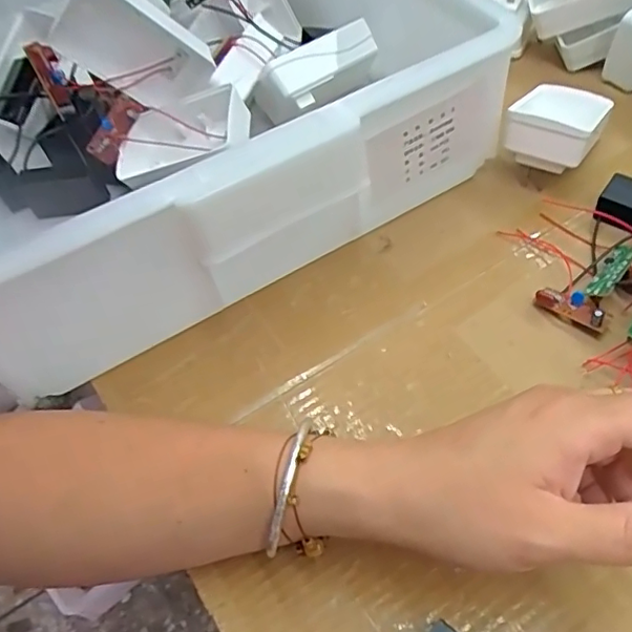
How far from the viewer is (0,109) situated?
1.562 ft

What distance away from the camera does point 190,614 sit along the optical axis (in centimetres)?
100.4

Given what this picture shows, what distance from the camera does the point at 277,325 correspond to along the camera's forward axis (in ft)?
1.167

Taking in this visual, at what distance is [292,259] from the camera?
0.359 m

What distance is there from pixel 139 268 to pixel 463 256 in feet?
0.621

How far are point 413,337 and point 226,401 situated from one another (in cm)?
11.1

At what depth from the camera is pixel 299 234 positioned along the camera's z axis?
328mm

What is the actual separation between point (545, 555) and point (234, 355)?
0.698ft

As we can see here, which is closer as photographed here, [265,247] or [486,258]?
[265,247]

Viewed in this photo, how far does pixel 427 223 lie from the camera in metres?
0.388

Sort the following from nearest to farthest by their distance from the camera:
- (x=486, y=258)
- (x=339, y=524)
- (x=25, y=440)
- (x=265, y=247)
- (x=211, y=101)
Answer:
(x=339, y=524)
(x=25, y=440)
(x=265, y=247)
(x=486, y=258)
(x=211, y=101)

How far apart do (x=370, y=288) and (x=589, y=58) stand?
11.33 inches

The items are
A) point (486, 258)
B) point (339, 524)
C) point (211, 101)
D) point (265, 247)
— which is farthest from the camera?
point (211, 101)

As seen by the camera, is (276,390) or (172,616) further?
(172,616)

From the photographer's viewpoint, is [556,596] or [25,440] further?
[25,440]

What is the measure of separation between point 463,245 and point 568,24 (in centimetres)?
23.3

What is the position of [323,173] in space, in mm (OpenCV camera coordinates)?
(6, -70, 299)

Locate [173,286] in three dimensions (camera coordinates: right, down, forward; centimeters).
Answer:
(-7.1, -1.4, 31.4)

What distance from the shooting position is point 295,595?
25.7 centimetres

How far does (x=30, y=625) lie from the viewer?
3.434 feet

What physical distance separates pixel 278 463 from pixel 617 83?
41.8 centimetres

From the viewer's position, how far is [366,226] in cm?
38.0

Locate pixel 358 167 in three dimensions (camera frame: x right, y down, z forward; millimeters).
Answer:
(23, -75, 306)
